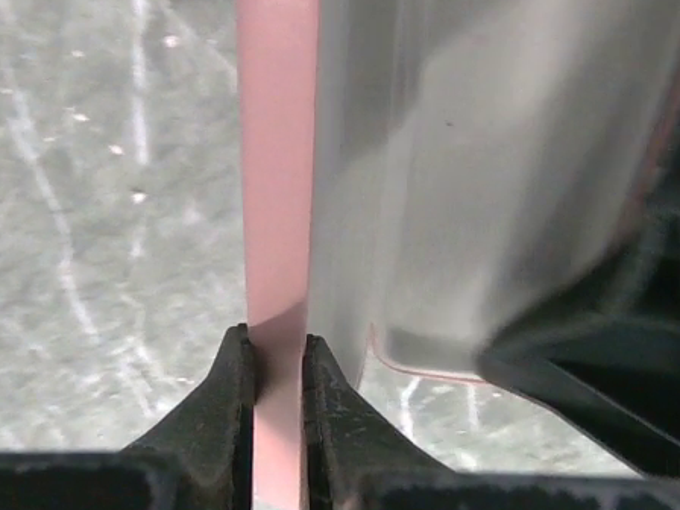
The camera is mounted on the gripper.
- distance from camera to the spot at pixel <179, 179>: 21 cm
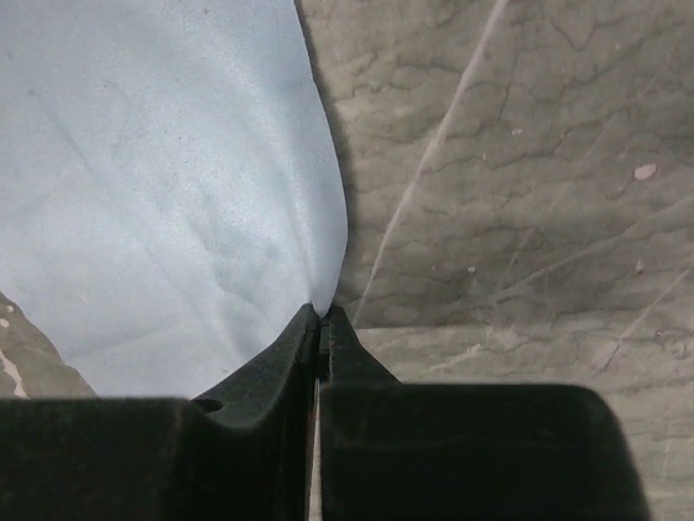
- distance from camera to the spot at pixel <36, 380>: 19 cm
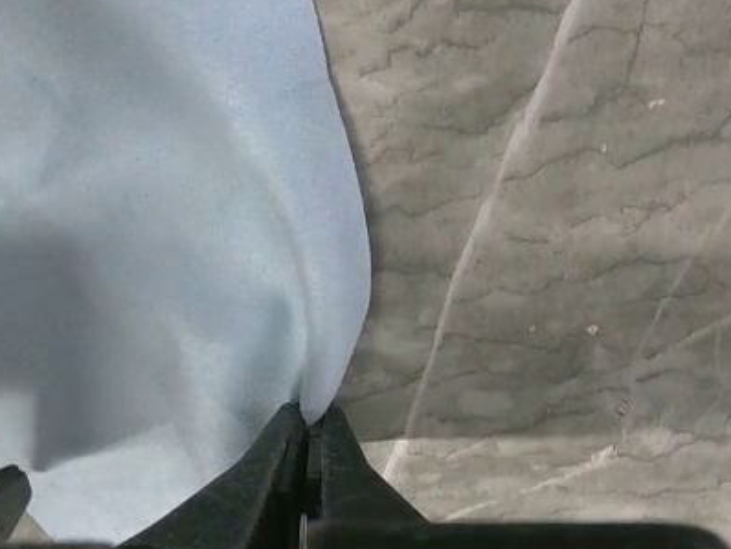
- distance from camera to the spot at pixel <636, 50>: 11 cm
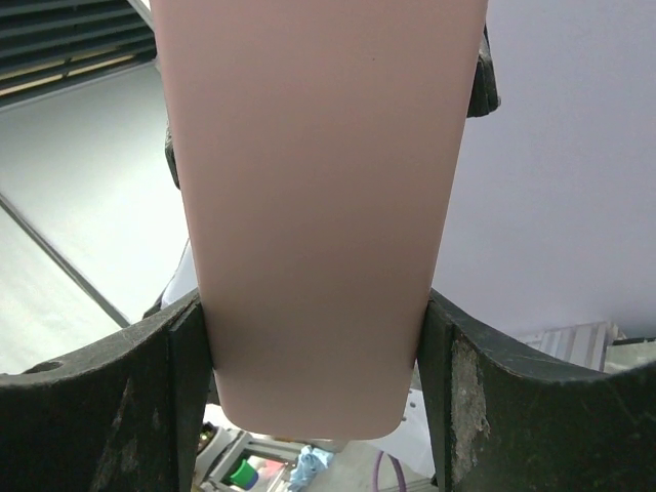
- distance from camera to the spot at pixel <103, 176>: 246 cm
